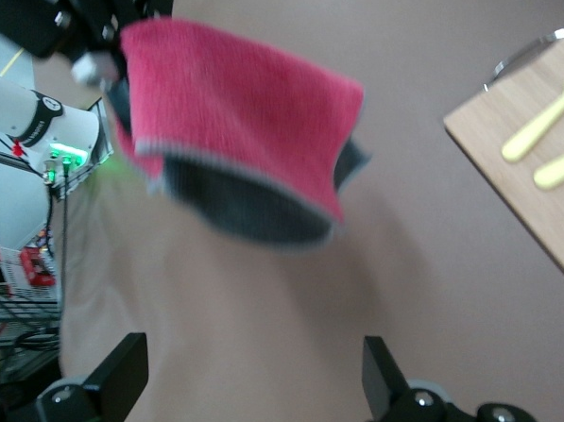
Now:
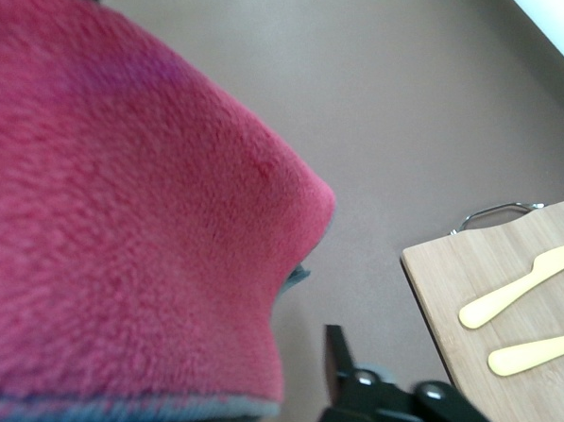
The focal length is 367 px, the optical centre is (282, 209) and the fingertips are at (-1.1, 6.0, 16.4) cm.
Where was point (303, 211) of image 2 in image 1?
[330, 98]
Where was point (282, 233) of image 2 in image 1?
[318, 116]
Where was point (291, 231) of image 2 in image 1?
[326, 114]
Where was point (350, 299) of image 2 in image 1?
[411, 174]
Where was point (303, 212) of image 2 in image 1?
[330, 98]
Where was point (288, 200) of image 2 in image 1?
[312, 92]
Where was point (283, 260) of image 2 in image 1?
[329, 138]
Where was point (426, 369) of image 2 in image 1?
[485, 206]
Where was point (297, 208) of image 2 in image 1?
[322, 96]
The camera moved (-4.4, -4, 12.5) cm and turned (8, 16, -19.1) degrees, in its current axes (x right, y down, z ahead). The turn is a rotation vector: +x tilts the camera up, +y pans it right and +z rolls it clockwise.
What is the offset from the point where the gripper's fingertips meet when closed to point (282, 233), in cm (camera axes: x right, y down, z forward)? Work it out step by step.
In image 1: (318, 116)
Lens distortion: small
Without the rotation = (318, 116) rotated by (-8, -16, 19.1) degrees = (236, 168)
Disparity in y = 168 - 233 = -65 px
Pixels from centre = 168 - 209 = -41 px
Depth = (focal length * move down - pixels from centre * move ahead) / disparity = (367 * (-4) - (-41) * 12.5) / (-65) = (-1468 - (-512.5)) / (-65) = -955.5 / (-65) = 14.7 cm
Right of the camera = (x - centre x) * depth / focal length = (282 - 282) * 14.7 / 367 = 0.0 cm
Down from the camera = (y - centre y) * depth / focal length = (233 - 209) * 14.7 / 367 = 1.0 cm
From the fingertips = (right, down, depth) - fingertips = (0.0, 1.0, 14.7) - (-1.1, 6.0, 16.4) = (1.1, -5.0, -1.7) cm
Is that point where the fingertips would close? no
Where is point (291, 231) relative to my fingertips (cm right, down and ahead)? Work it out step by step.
In image 1: (326, 114)
Lens distortion: small
Without the rotation = (326, 114) rotated by (-8, -16, 19.1) degrees = (244, 169)
Disparity in y = 169 - 231 = -62 px
Pixels from centre = 169 - 209 = -40 px
Depth = (focal length * move down - pixels from centre * move ahead) / disparity = (367 * (-4) - (-40) * 12.5) / (-62) = (-1468 - (-500)) / (-62) = -968 / (-62) = 15.6 cm
Right of the camera = (x - centre x) * depth / focal length = (291 - 282) * 15.6 / 367 = 0.4 cm
Down from the camera = (y - centre y) * depth / focal length = (231 - 209) * 15.6 / 367 = 0.9 cm
From the fingertips = (right, down, depth) - fingertips = (0.4, 0.9, 15.6) - (-1.1, 6.0, 16.4) = (1.5, -5.1, -0.8) cm
Is that point where the fingertips would close? no
